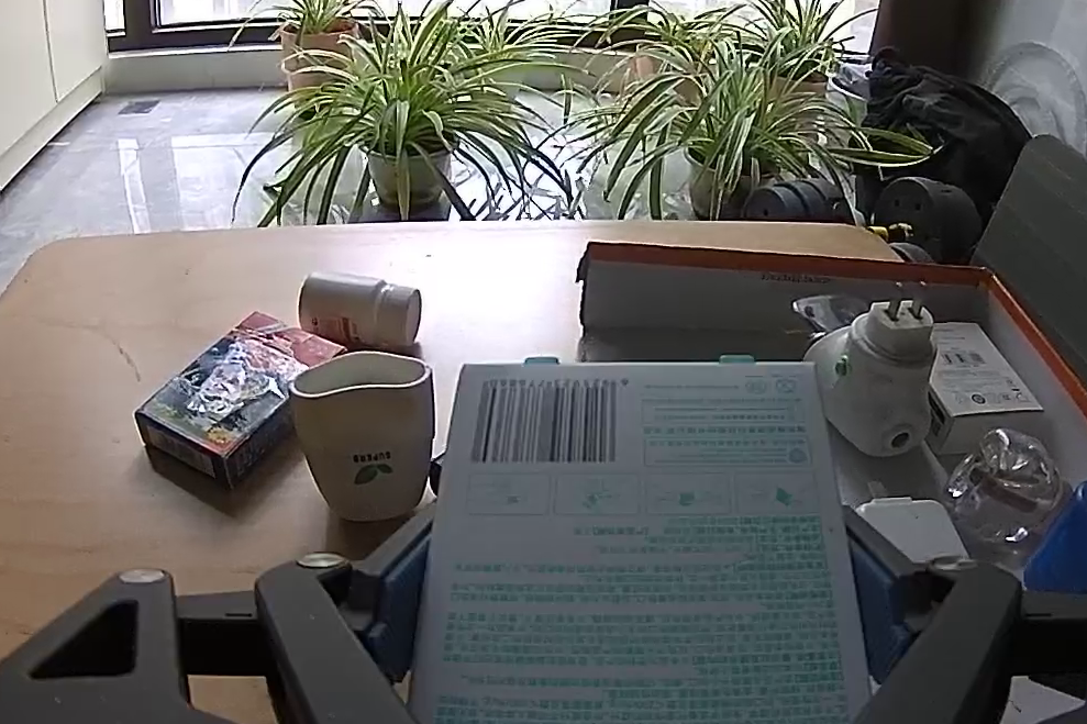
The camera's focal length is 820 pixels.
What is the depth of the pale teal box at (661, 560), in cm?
12.0
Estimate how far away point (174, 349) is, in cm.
36.9
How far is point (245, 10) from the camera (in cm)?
168.6
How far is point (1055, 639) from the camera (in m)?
0.08
